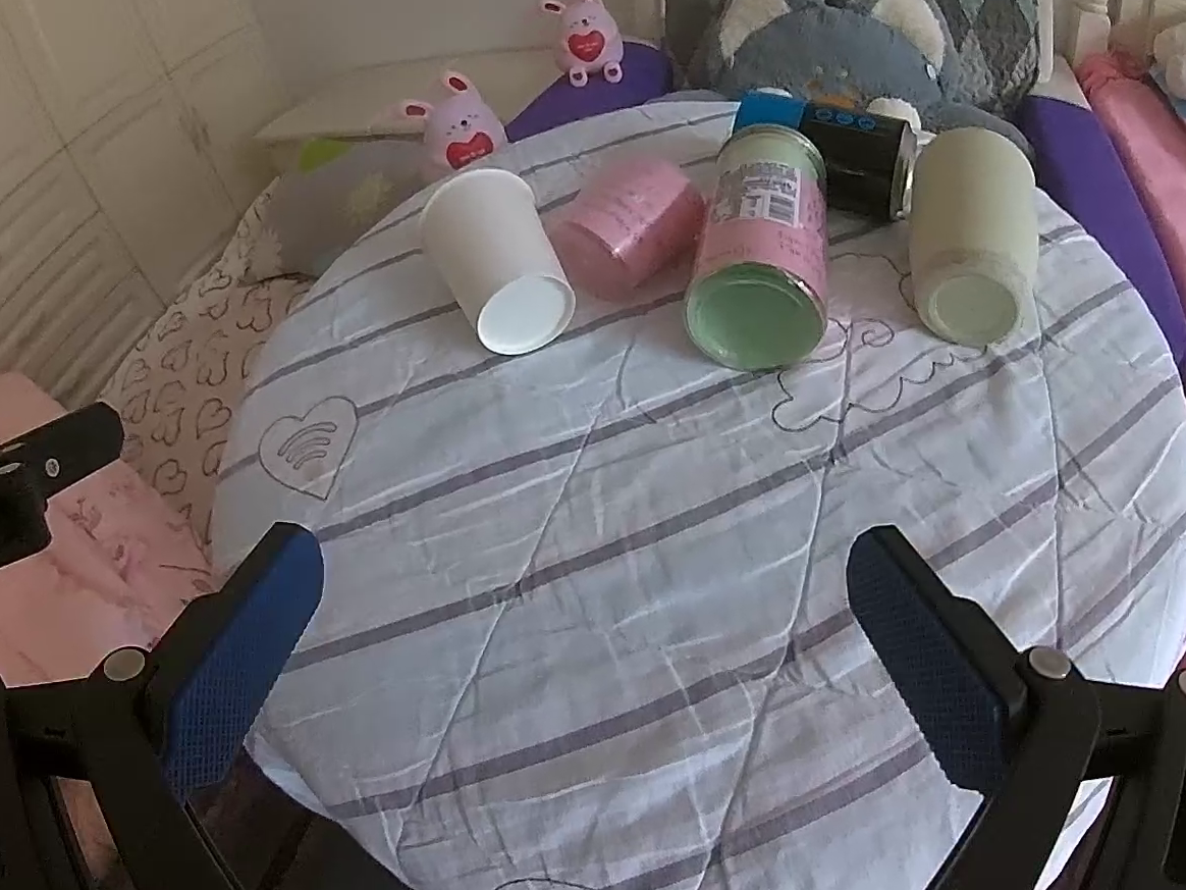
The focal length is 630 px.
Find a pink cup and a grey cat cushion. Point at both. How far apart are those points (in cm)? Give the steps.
Pink cup: pixel (631, 225), depth ≈ 32.5 cm
Grey cat cushion: pixel (826, 46), depth ≈ 79.7 cm
Gap across the image ≈ 51.1 cm
Depth gap = 79.7 - 32.5 = 47.2 cm
Straight-line distance = √(gap across the image² + depth gap²) = √(51.1² + 47.2²) = 69.6 cm
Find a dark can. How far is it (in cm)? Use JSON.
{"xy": [859, 154], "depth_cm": 33.1}
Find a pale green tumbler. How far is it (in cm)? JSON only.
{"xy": [971, 246], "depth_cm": 24.8}
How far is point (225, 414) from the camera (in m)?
0.992
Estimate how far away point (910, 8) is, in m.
0.748
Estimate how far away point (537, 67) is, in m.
1.340
